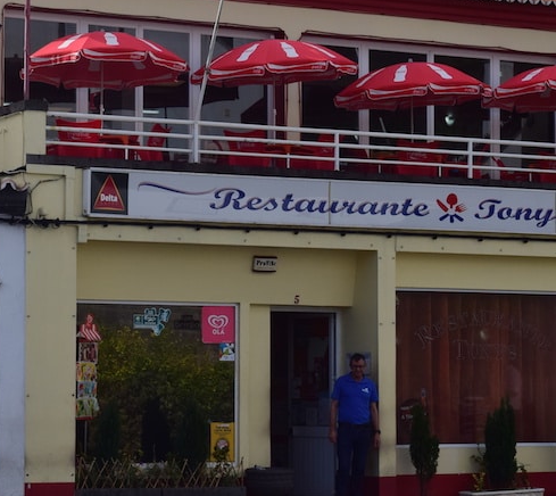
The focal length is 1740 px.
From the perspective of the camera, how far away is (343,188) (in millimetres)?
20103

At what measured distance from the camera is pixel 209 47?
849 inches

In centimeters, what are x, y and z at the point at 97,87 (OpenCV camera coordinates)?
(-220, -196, 2119)

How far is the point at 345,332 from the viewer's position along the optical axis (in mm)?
21116

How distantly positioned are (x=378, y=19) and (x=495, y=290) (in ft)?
13.6

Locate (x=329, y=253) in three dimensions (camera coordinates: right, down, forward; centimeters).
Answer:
(61, 6, 2065)

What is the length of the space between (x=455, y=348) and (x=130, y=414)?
432cm

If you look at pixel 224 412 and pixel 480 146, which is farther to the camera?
pixel 480 146

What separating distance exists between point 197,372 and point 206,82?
3.39m

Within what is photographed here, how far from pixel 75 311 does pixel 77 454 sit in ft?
5.39

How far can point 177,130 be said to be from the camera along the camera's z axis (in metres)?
22.3

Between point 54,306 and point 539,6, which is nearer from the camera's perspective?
point 54,306

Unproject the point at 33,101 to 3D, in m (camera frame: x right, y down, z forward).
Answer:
(-2.58, -1.54, 18.40)

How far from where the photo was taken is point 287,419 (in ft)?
70.5

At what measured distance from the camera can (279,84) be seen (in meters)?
22.3

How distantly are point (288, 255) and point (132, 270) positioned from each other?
1941 mm

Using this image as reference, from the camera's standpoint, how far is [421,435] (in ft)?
67.5

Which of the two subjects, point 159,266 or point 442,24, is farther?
point 442,24

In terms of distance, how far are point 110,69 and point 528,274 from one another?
19.0ft

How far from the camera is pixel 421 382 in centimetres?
2126

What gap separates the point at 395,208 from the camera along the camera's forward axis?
20.4 metres
